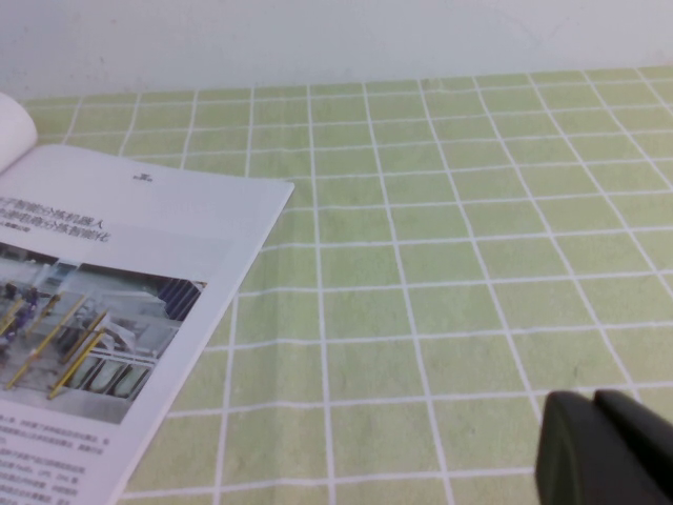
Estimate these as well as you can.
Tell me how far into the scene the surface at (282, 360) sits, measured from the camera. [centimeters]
~32.0 cm.

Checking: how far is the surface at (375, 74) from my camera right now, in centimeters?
~55.6 cm.

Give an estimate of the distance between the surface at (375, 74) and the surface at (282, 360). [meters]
~0.325 m.

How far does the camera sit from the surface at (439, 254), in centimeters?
~38.3 cm.

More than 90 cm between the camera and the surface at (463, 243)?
Nope.

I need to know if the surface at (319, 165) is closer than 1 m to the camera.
Yep.

